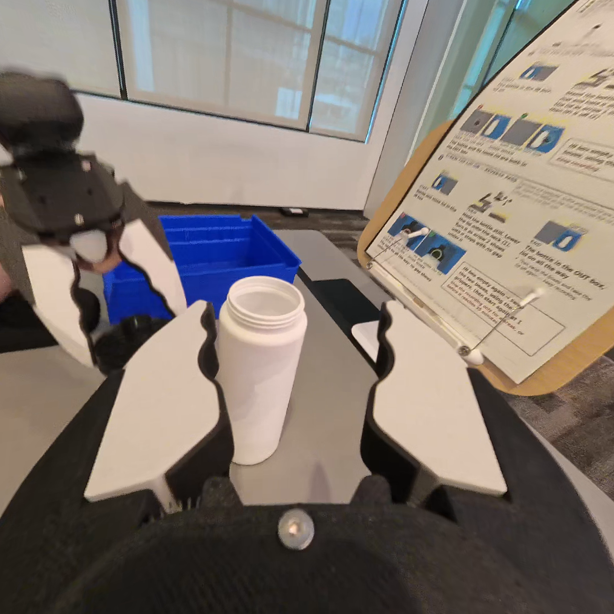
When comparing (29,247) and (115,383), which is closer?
(115,383)

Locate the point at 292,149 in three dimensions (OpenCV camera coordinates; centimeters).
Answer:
(-15.0, -152.5, 299.5)

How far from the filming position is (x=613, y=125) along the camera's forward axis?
12.02 inches

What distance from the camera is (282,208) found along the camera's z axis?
10.478ft

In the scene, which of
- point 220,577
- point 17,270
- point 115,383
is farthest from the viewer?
point 17,270

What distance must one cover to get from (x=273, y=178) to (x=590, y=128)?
9.894 feet

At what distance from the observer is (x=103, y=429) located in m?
0.069

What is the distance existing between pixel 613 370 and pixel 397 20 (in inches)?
130.66

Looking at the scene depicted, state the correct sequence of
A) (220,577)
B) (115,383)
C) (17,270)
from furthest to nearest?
(17,270), (115,383), (220,577)

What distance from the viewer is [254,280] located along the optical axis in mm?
260

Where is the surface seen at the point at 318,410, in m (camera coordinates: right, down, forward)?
(0.013, 0.139, 0.405)

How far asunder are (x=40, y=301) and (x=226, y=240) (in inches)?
18.01

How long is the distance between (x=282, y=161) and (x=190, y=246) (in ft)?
8.922

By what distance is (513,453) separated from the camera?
0.066 m

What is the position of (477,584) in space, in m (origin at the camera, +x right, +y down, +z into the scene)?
(0.025, 0.040, 0.044)

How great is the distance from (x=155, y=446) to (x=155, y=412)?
10 millimetres

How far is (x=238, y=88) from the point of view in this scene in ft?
8.448

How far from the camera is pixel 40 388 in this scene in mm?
352

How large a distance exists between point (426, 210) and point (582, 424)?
5.842 feet

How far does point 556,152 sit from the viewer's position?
33.3 cm

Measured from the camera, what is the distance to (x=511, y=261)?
13.46 inches

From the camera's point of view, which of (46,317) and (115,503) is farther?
(46,317)
